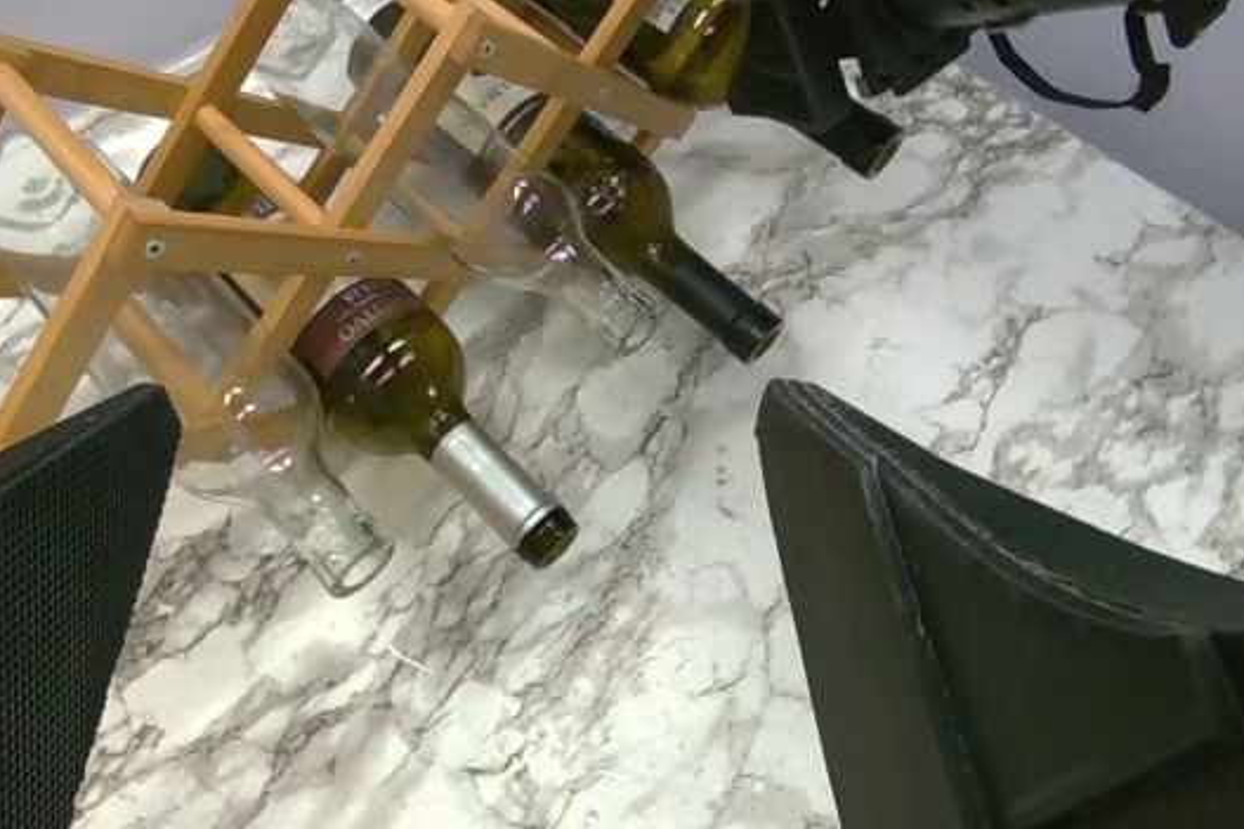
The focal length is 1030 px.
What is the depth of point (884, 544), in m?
0.10
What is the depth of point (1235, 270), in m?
0.64
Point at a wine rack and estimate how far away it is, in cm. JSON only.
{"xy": [315, 249], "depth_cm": 41.1}
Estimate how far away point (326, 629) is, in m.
0.49
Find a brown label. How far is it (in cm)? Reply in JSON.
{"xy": [376, 298], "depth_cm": 46.9}
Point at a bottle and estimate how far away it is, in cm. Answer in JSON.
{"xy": [612, 178], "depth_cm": 52.4}
